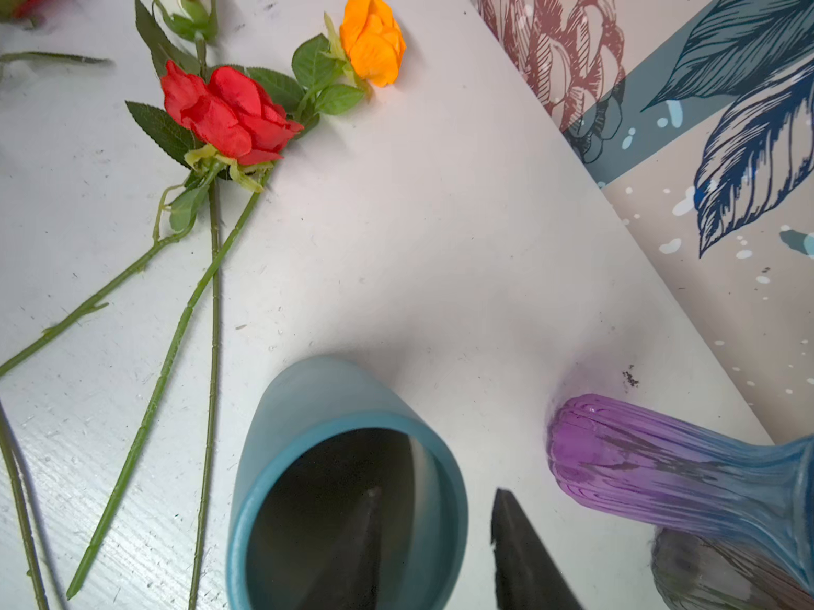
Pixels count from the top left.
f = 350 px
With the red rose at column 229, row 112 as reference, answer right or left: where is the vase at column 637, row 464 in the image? Right
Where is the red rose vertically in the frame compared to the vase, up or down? Up
